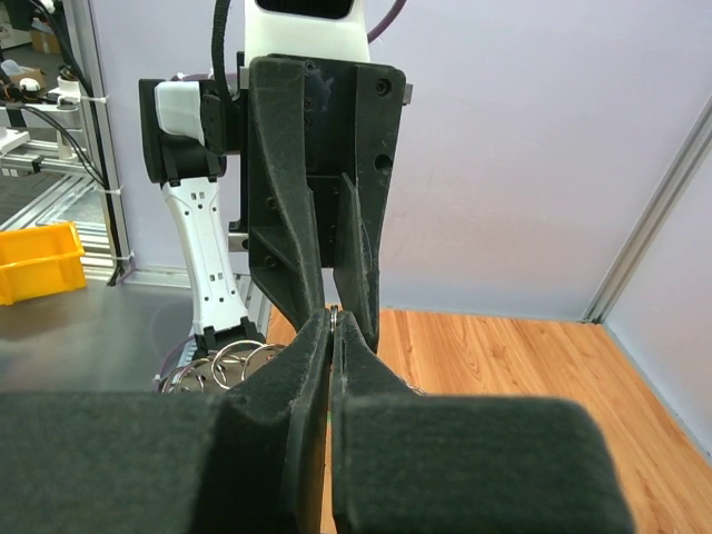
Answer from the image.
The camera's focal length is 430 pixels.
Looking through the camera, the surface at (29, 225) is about 93.9 cm away.
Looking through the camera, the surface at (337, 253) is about 20.7 cm away.
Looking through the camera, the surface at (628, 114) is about 74.5 cm away.
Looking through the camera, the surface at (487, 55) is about 68.5 cm away.
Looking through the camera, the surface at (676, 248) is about 79.7 cm away.
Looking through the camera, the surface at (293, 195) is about 17.1 cm away.
